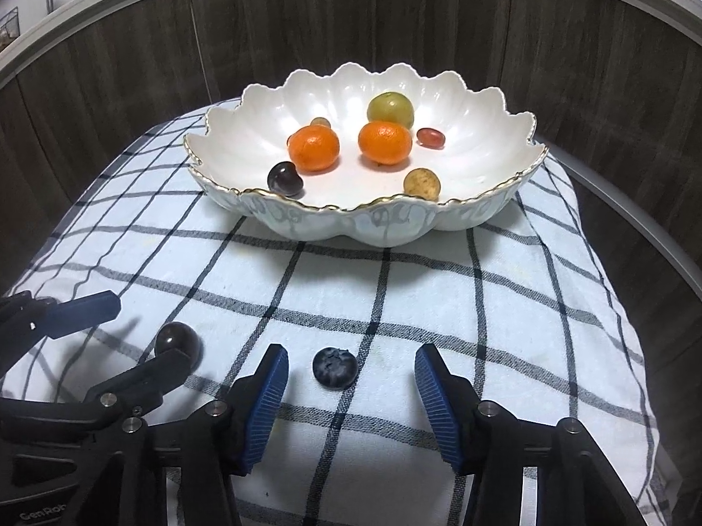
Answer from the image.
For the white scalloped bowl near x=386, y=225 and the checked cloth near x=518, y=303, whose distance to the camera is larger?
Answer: The checked cloth is the farther one.
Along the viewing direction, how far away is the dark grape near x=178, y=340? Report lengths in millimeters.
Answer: 135mm or so.
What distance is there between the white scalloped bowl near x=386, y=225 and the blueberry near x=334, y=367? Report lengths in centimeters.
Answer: About 7.0cm apart.
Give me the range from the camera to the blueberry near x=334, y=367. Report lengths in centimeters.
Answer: Looks like 13.4cm.
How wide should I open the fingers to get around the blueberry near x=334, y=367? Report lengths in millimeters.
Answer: Best guess: 22mm.
